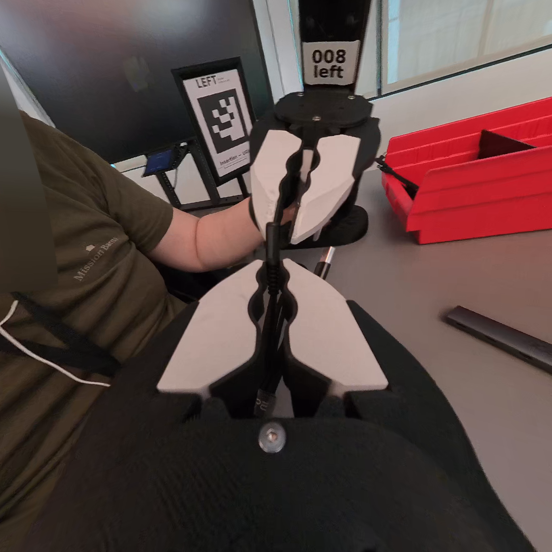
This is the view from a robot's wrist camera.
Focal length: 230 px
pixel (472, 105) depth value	6.7 feet
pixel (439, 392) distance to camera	0.2 feet
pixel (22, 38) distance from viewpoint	4.4 feet
